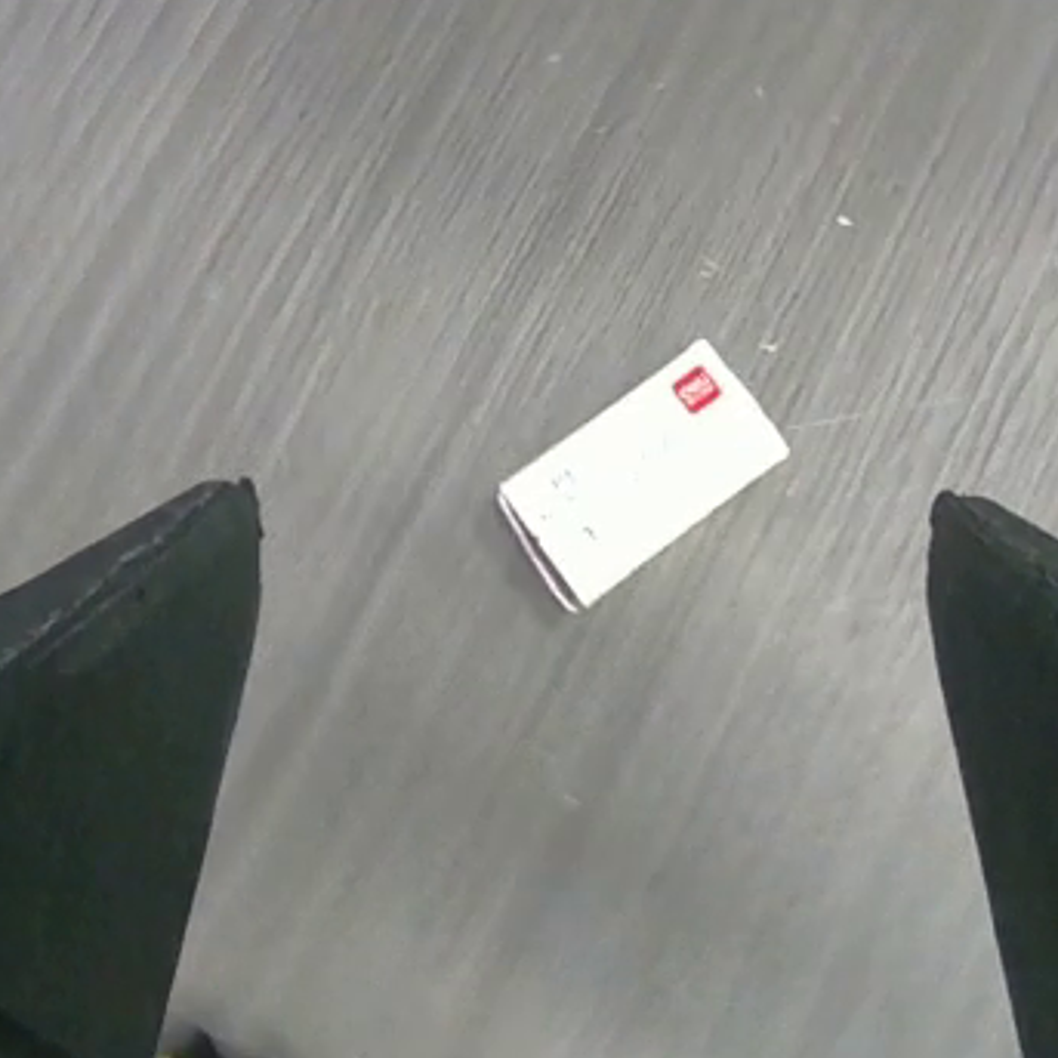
Tip to tip, the small white box measures about 0.057 m.
A gripper closing on the small white box needs an opening of about 0.029 m.
